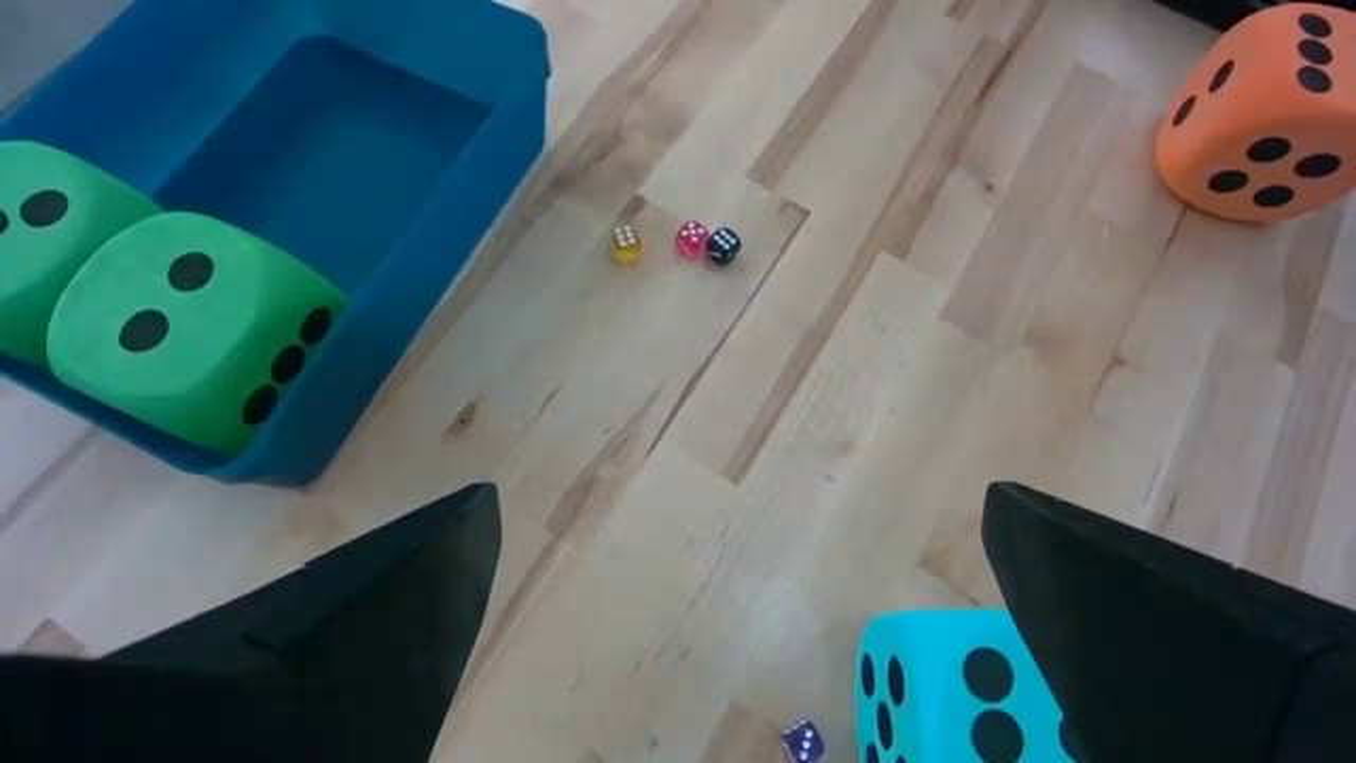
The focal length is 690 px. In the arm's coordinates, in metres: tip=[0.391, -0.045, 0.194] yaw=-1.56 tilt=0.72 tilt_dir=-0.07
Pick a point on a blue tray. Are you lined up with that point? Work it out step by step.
Blue tray: pixel (323, 119)
Where the gripper would land, going straight down: (677, 599)
Gap right in the image ≈ -0.200 m
Gap up in the image ≈ 0.259 m
Image right, in the arm's axes = (cos(yaw), sin(yaw)) = (cos(-1.56), sin(-1.56)) = (0.011, -1.000)
Image up, in the arm's axes = (-sin(yaw), cos(yaw)) = (1.000, 0.011)
Move = gap right * image right + gap up * image up = -0.200 * (0.011, -1.000) + 0.259 * (1.000, 0.011) = (0.257, 0.203) m
New position = tip + move = (0.391, -0.045) + (0.257, 0.203) = (0.648, 0.158) m
Distance to move = sqrt(0.257^2 + 0.203^2) = 0.328 m
Lined up (within 0.02 m)? 0.328 >= 0.02, so no
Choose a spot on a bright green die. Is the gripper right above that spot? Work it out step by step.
Bright green die: pixel (195, 314)
Where the gripper would land, going straight down: (677, 599)
Gap right in the image ≈ -0.184 m
Gap up in the image ≈ 0.096 m
Image right, in the arm's axes = (cos(yaw), sin(yaw)) = (cos(-1.56), sin(-1.56)) = (0.011, -1.000)
Image up, in the arm's axes = (-sin(yaw), cos(yaw)) = (1.000, 0.011)
Move = gap right * image right + gap up * image up = -0.184 * (0.011, -1.000) + 0.096 * (1.000, 0.011) = (0.094, 0.185) m
New position = tip + move = (0.391, -0.045) + (0.094, 0.185) = (0.485, 0.140) m
Distance to move = sqrt(0.094^2 + 0.185^2) = 0.208 m
Lined up (within 0.02 m)? 0.208 >= 0.02, so no
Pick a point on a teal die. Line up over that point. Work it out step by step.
Teal die: pixel (954, 700)
Where the gripper would land, going straight down: (677, 599)
Gap right in the image ≈ 0.086 m
Gap up in the image ≈ -0.038 m
Image right, in the arm's axes = (cos(yaw), sin(yaw)) = (cos(-1.56), sin(-1.56)) = (0.011, -1.000)
Image up, in the arm's axes = (-sin(yaw), cos(yaw)) = (1.000, 0.011)
Move = gap right * image right + gap up * image up = 0.086 * (0.011, -1.000) + (-0.038) * (1.000, 0.011) = (-0.037, -0.086) m
New position = tip + move = (0.391, -0.045) + (-0.037, -0.086) = (0.354, -0.131) m
Distance to move = sqrt((-0.037)^2 + (-0.086)^2) = 0.094 m
Lined up before the move (within 0.02 m)? 0.094 >= 0.02, so no
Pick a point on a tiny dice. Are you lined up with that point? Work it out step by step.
Tiny dice: pixel (628, 246)
Where the gripper would land, going straight down: (677, 599)
Gap right in the image ≈ -0.026 m
Gap up in the image ≈ 0.175 m
Image right, in the arm's axes = (cos(yaw), sin(yaw)) = (cos(-1.56), sin(-1.56)) = (0.011, -1.000)
Image up, in the arm's axes = (-sin(yaw), cos(yaw)) = (1.000, 0.011)
Move = gap right * image right + gap up * image up = -0.026 * (0.011, -1.000) + 0.175 * (1.000, 0.011) = (0.175, 0.028) m
New position = tip + move = (0.391, -0.045) + (0.175, 0.028) = (0.566, -0.017) m
Distance to move = sqrt(0.175^2 + 0.028^2) = 0.177 m
Lined up (within 0.02 m)? 0.177 >= 0.02, so no
